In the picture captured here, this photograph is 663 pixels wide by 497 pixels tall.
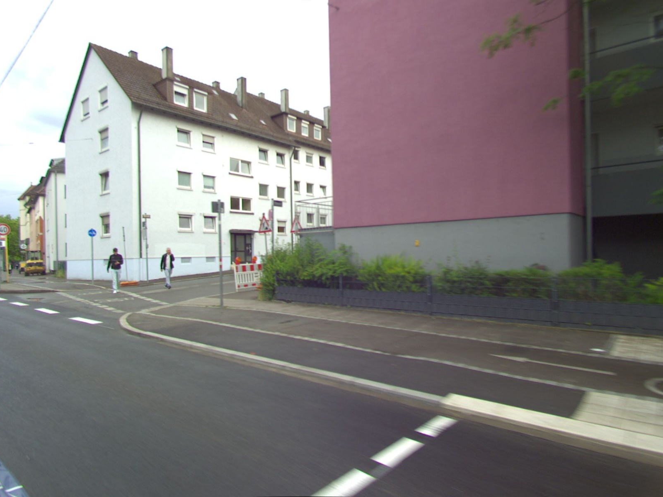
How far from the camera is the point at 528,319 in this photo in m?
8.32

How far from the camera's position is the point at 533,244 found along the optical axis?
9116mm

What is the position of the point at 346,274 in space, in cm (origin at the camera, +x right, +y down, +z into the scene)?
(41, 71, 1151)

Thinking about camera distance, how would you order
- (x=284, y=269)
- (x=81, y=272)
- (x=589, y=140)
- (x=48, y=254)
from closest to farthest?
(x=589, y=140), (x=284, y=269), (x=81, y=272), (x=48, y=254)

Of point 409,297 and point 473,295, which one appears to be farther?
point 409,297

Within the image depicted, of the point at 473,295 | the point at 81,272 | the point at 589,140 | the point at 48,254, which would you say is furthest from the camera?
the point at 48,254

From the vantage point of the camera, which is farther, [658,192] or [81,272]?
[81,272]

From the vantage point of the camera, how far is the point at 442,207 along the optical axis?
10322 mm

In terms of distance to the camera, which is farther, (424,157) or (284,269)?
(284,269)

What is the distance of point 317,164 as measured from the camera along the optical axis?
124ft

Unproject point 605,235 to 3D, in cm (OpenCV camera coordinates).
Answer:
(703, -34, 1104)

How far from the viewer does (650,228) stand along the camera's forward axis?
10467mm

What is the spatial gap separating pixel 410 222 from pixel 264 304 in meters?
4.56

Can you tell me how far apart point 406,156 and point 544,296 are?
464 cm

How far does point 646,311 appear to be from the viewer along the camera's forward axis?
7.27m

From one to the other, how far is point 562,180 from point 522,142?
117cm

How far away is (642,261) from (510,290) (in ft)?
12.9

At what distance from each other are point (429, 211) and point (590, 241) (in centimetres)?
363

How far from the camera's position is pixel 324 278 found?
1146 cm

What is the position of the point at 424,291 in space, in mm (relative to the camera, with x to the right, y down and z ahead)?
(2157, 971, 9740)

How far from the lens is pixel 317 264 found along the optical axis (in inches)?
456

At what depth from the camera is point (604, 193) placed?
9898mm

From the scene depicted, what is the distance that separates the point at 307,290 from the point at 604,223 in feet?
26.1
